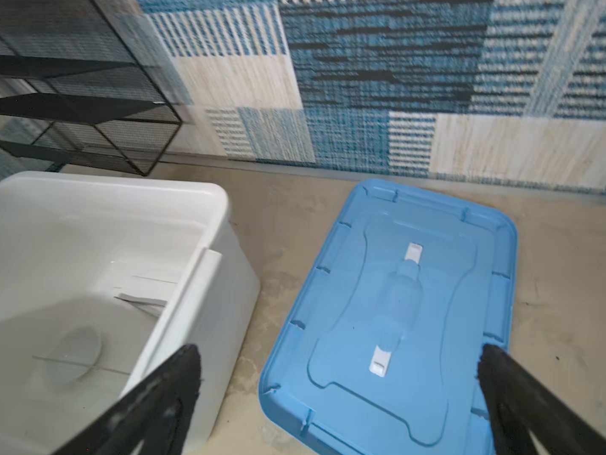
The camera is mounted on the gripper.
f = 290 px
> Measured directly from the gripper's fingertips, is the blue lid at most 10 centimetres away? Reply YES or NO.
NO
> To keep away from the flipped-out white latch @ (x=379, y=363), should the gripper head left or head right?
left
> After a forward step of 7 centimetres, would the gripper's fingertips sit short of the flipped-out white latch? Reply YES or NO.
YES
